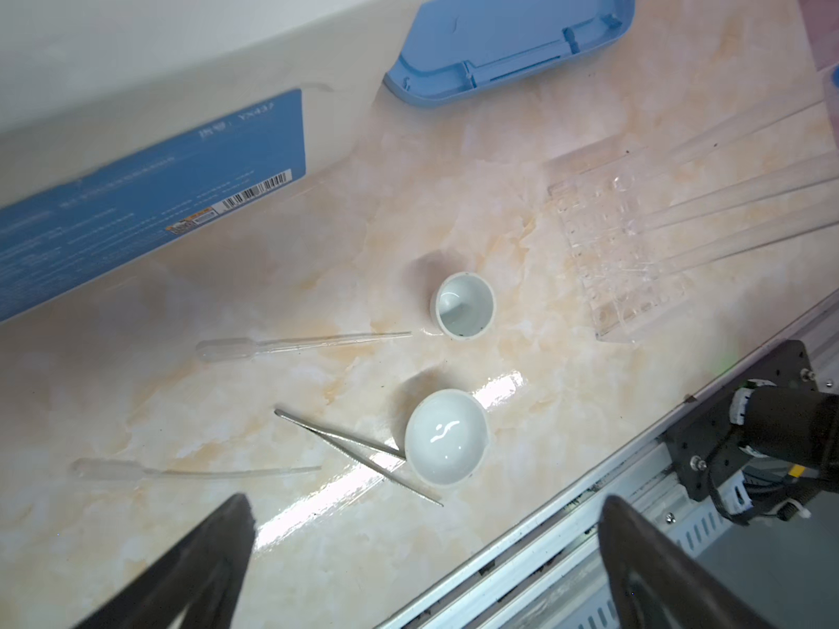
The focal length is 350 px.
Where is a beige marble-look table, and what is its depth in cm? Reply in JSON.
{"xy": [504, 163], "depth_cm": 28.9}
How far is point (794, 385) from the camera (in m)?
0.368
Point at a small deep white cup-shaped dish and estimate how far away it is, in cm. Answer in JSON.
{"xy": [464, 305], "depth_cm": 26.3}
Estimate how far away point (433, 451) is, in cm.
25.6
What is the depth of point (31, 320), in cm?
20.4
